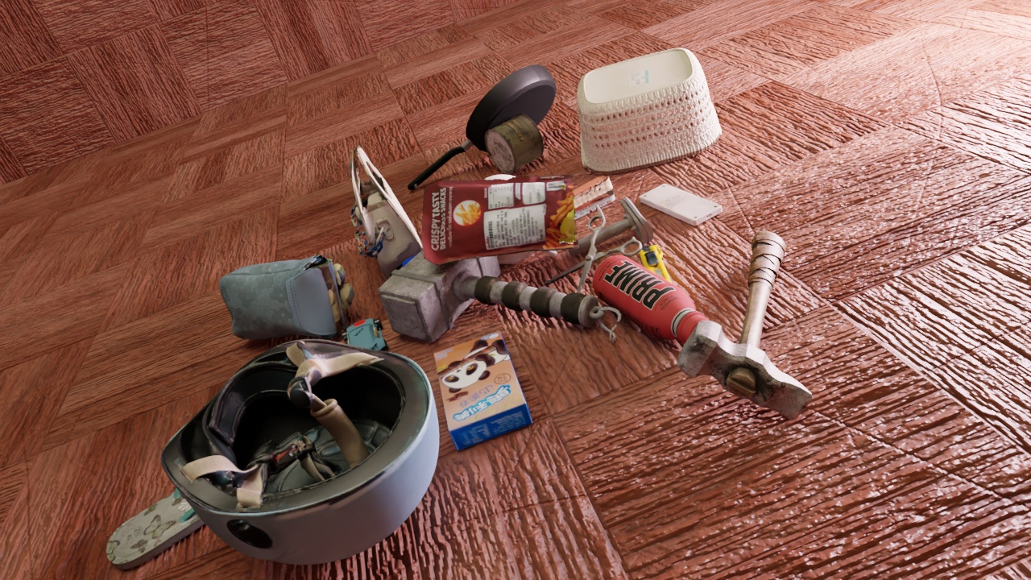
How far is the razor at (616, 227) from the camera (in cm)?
105.6
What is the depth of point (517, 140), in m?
1.355
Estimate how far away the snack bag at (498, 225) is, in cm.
98.6
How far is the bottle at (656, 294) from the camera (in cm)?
85.8
